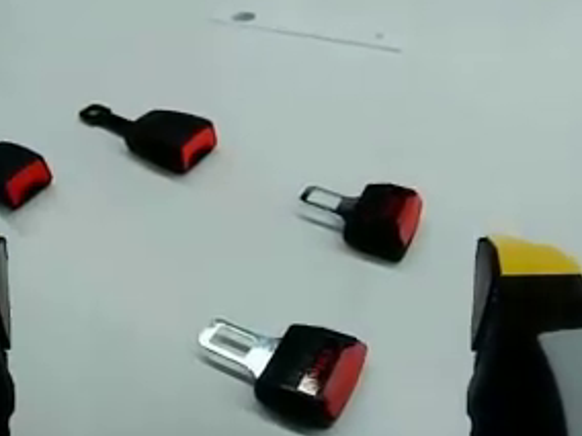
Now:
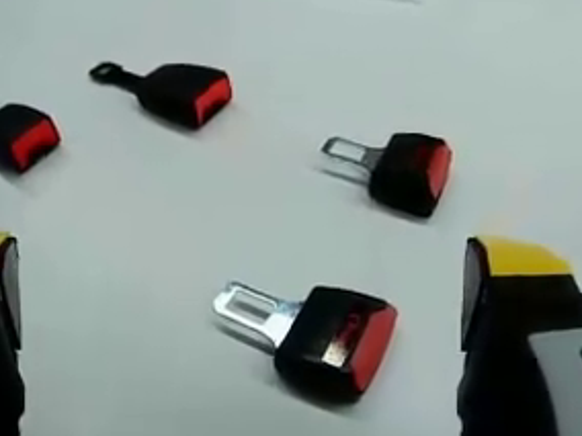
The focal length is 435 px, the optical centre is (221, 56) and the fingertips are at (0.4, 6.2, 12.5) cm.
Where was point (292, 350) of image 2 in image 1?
[271, 381]
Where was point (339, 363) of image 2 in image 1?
[313, 392]
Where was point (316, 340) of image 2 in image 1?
[292, 372]
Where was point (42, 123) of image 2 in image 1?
[34, 163]
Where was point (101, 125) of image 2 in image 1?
[90, 167]
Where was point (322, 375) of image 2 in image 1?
[299, 403]
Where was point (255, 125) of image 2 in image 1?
[237, 172]
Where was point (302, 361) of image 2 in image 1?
[280, 390]
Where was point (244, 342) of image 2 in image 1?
[227, 373]
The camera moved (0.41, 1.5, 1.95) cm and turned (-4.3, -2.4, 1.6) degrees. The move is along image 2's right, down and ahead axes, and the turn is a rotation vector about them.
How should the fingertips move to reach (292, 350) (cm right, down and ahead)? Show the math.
Same point in image 1: (271, 381)
Lens distortion: too large to triangulate
Depth ≈ 15.9 cm
Right of the camera ≈ 3.1 cm
Down from the camera ≈ 13.1 cm
Offset = (right, down, depth) - fingertips = (3.1, 13.1, 15.9) - (0.4, 6.2, 12.5) = (2.7, 6.9, 3.4) cm
Between the fingers? no
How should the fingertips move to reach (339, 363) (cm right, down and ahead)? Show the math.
Same point in image 1: (313, 392)
Lens distortion: too large to triangulate
Depth ≈ 14.7 cm
Right of the camera ≈ 5.0 cm
Down from the camera ≈ 13.2 cm
Offset = (right, down, depth) - fingertips = (5.0, 13.2, 14.7) - (0.4, 6.2, 12.5) = (4.6, 7.0, 2.2) cm
Between the fingers? no
